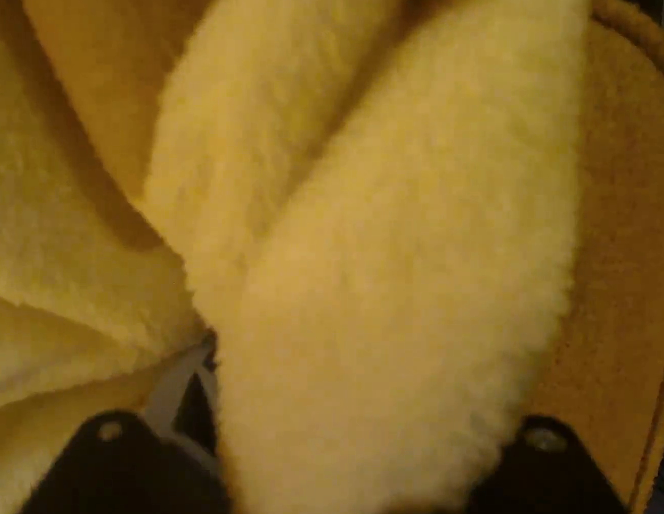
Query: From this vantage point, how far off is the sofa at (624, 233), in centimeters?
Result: About 9.8 cm.
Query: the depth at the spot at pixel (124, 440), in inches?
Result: About 3.2 in from the camera.
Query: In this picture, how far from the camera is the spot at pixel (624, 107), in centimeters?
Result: 9.2 cm, roughly.
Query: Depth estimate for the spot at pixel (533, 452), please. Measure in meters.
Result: Its depth is about 0.080 m.
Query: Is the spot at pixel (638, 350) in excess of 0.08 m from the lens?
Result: yes
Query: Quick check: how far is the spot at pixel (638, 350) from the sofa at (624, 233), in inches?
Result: 1.1 in or so.
